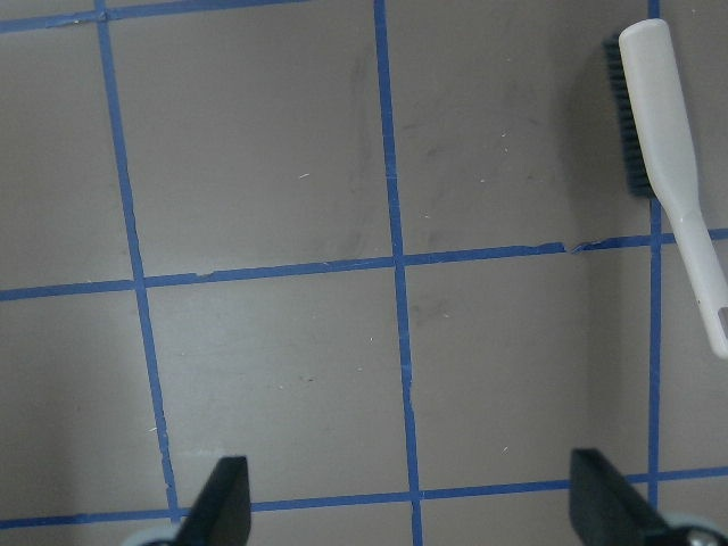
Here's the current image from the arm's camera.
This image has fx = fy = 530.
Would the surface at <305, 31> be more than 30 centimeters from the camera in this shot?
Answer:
Yes
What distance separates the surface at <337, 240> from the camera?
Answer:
~48.3 centimeters
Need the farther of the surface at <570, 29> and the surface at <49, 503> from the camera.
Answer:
The surface at <49, 503>
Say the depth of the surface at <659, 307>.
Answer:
~49.0 centimeters
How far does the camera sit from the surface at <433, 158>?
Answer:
~47.0 centimeters
